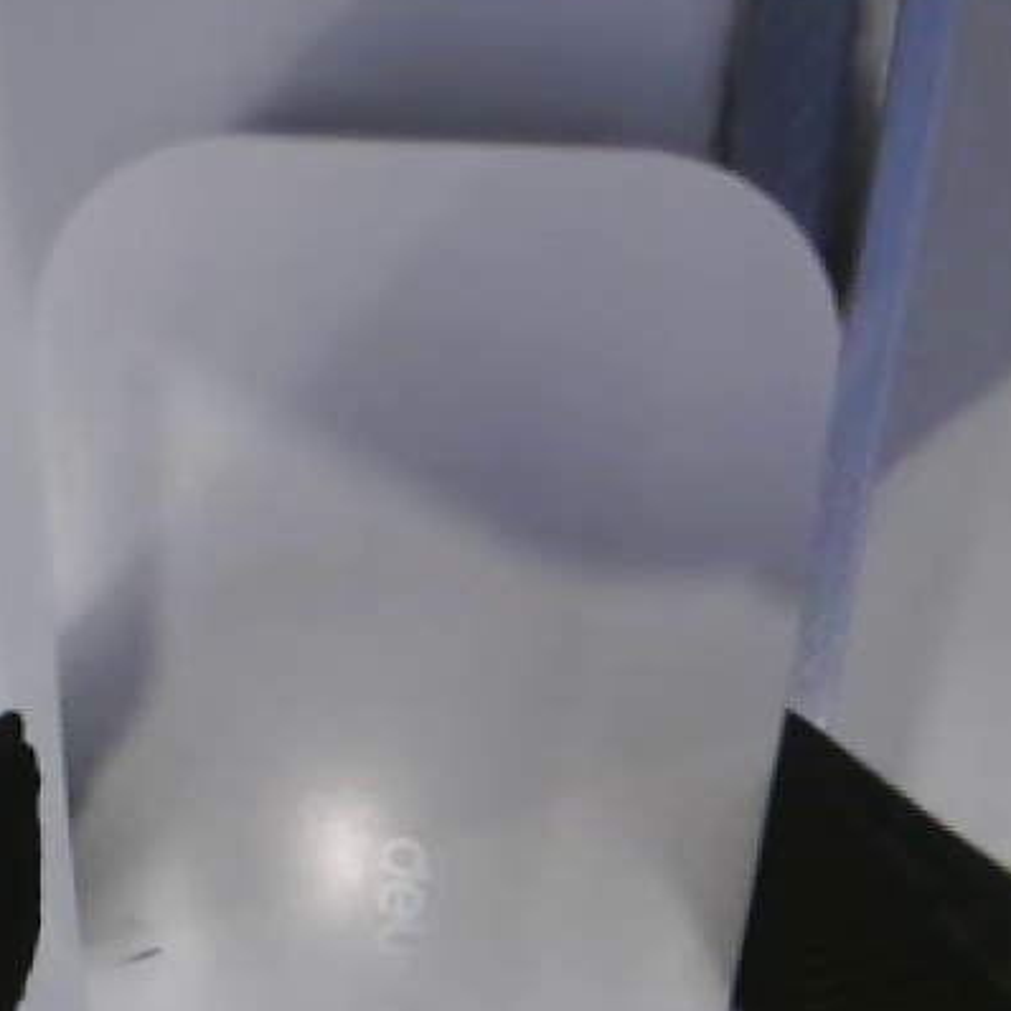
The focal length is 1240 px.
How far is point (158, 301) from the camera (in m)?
0.092
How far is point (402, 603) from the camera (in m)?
0.102
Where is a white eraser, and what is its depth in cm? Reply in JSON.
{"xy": [430, 628], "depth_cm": 10.3}
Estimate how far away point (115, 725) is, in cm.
11.0
